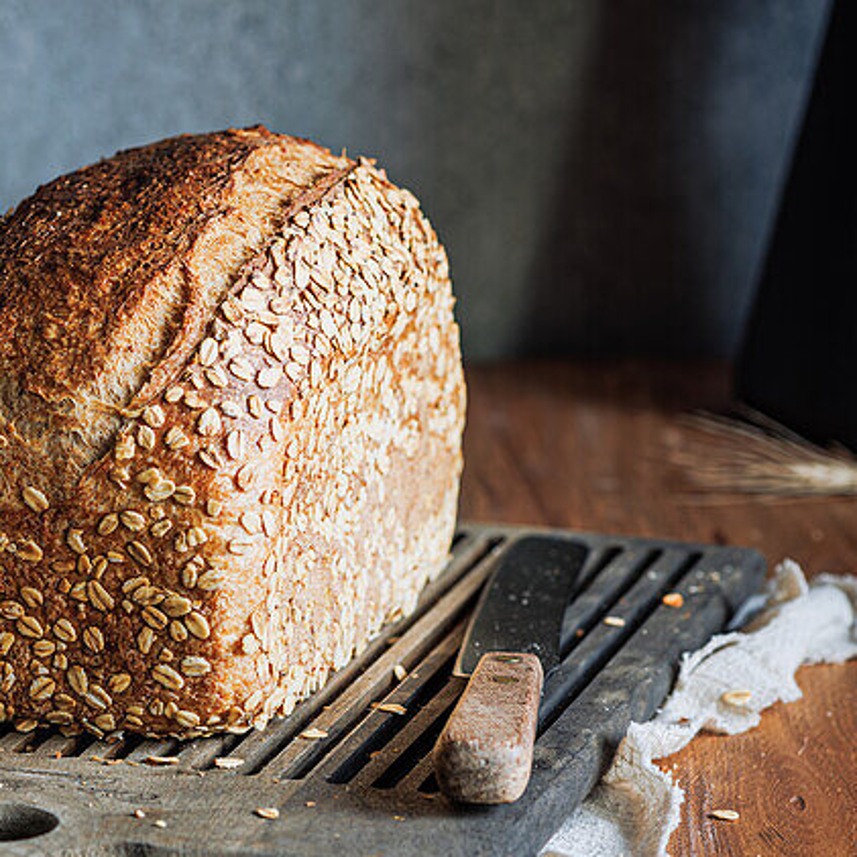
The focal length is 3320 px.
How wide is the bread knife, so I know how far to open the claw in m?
0.026 m.

